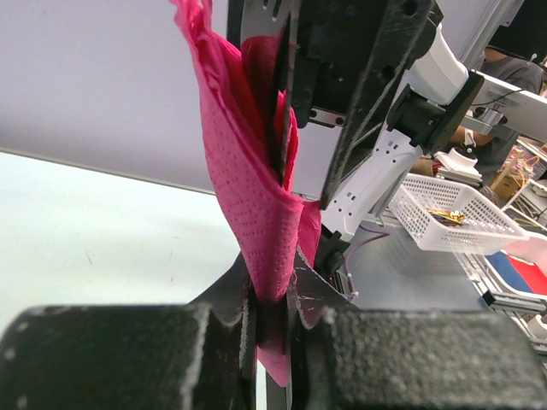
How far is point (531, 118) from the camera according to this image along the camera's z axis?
0.88 m

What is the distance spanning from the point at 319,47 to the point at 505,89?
0.88m

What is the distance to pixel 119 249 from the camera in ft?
1.95

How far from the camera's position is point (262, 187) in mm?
87

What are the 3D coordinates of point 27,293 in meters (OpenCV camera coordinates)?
(-0.363, 0.125, 0.483)

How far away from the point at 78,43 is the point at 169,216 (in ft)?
1.28

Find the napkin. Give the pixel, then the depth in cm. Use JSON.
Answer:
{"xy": [256, 196], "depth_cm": 9.0}

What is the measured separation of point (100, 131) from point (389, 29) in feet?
2.51

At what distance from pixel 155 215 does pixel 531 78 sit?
37.72 inches

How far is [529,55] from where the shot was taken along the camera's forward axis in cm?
80.5

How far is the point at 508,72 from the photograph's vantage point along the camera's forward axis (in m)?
0.85

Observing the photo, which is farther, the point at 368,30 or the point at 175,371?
the point at 368,30

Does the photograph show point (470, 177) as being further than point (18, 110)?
Yes

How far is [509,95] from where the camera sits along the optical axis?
86.1cm

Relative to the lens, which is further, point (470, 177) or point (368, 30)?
point (470, 177)

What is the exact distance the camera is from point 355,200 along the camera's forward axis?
0.56 metres

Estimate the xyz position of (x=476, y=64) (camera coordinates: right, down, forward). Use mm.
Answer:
(461, -330, 761)

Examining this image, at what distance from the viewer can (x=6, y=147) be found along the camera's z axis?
30.40 inches
